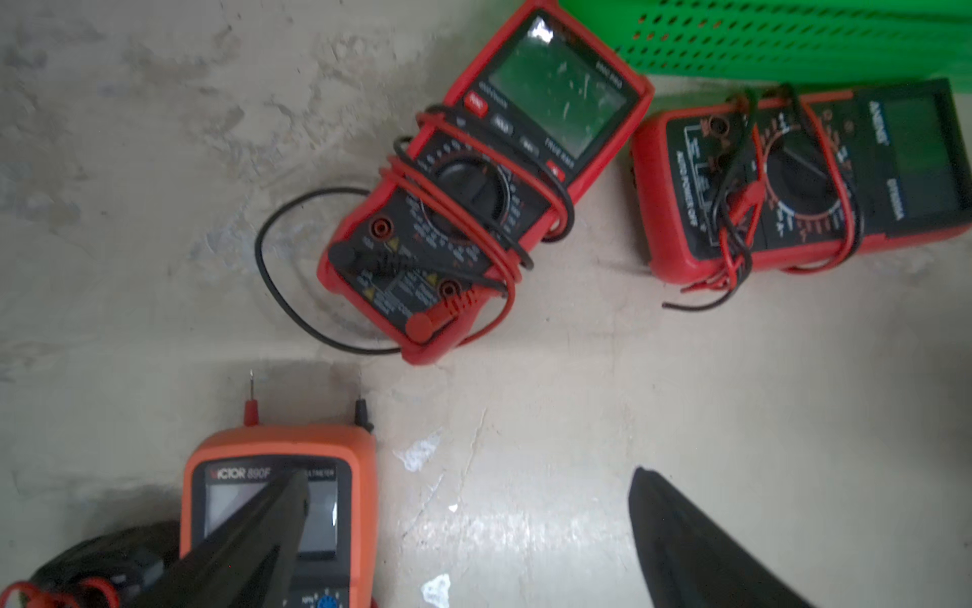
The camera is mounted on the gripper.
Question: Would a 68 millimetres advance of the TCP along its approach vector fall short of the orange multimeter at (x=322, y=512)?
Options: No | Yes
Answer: No

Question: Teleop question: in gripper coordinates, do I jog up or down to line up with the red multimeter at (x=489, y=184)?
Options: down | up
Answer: up

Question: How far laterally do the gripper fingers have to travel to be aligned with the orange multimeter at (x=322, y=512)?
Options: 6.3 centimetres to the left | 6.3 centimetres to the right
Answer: 6.3 centimetres to the left

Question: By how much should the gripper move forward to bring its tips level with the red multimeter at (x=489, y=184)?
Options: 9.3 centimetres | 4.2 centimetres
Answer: 9.3 centimetres

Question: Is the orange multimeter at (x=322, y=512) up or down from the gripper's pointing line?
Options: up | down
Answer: down

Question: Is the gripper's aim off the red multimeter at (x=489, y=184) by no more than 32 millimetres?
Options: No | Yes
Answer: No

